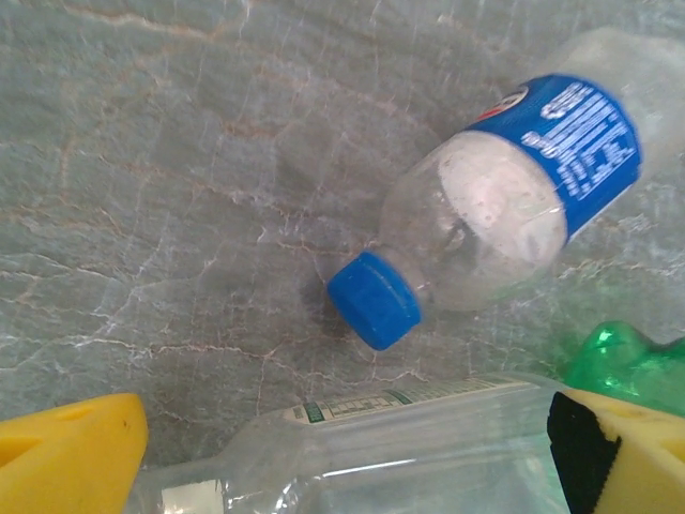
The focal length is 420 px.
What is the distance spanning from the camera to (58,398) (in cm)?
13.7

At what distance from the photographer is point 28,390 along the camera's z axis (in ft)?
0.442

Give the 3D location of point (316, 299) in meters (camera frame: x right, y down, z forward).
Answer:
(-0.008, 0.016, 0.164)

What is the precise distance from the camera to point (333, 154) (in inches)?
6.78

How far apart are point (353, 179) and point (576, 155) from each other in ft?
0.264

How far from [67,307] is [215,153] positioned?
0.074 m

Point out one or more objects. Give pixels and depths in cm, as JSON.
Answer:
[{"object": "blue-capped bottle", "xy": [503, 205], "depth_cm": 12.9}]

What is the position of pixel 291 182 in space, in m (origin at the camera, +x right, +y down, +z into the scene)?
(-0.018, -0.030, 0.166)

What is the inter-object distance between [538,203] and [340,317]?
0.267 feet

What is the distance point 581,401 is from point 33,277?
16.1 cm

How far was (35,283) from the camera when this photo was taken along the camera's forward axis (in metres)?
0.139

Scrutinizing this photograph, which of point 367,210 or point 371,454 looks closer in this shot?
point 371,454

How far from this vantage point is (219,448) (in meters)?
0.148

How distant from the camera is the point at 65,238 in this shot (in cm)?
14.3

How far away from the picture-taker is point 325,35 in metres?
0.178

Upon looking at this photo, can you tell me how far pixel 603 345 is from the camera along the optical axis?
6.57 inches

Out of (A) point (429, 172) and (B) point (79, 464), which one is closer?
(B) point (79, 464)
